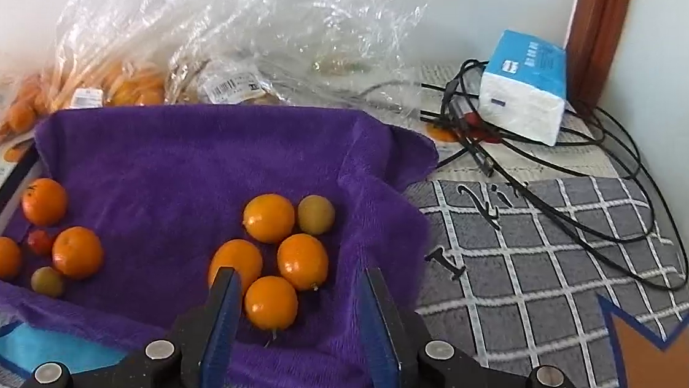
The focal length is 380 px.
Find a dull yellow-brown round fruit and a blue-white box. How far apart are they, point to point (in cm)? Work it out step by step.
Dull yellow-brown round fruit: at (317, 214), depth ≈ 25.1 cm
Blue-white box: at (522, 86), depth ≈ 30.1 cm
Offset across the image ≈ 22.5 cm
Depth offset = 30.1 − 25.1 = 5.0 cm
Total distance = √(offset across the image² + depth offset²) = √(22.5² + 5.0²) = 23.0 cm
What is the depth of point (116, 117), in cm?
33.6
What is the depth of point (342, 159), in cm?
30.3
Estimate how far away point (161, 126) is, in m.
0.334
